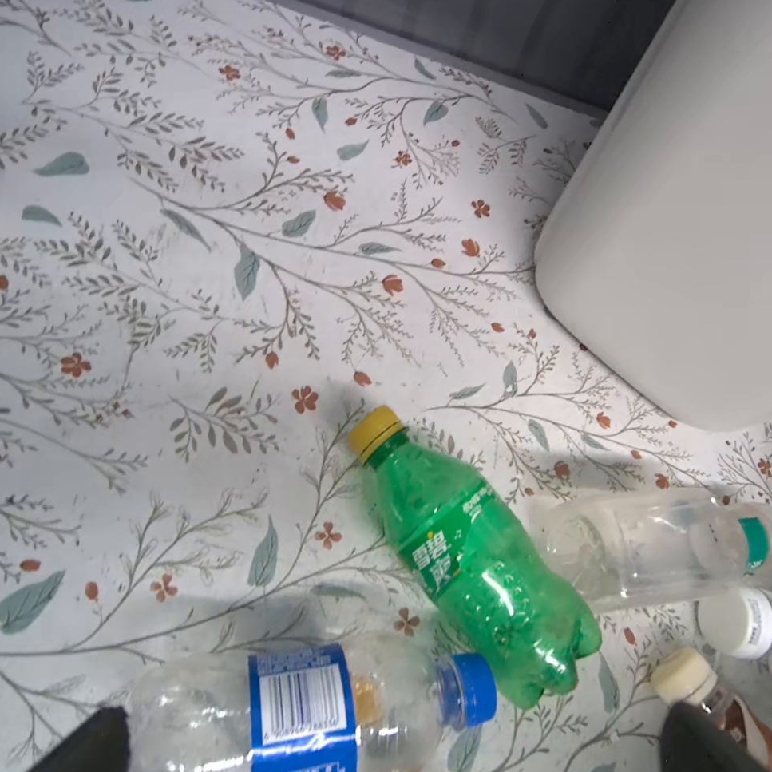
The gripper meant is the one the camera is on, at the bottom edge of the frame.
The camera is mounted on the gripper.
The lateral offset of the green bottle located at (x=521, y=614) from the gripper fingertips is six centimetres to the right.
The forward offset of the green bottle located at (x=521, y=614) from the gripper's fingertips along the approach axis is thirteen centimetres.
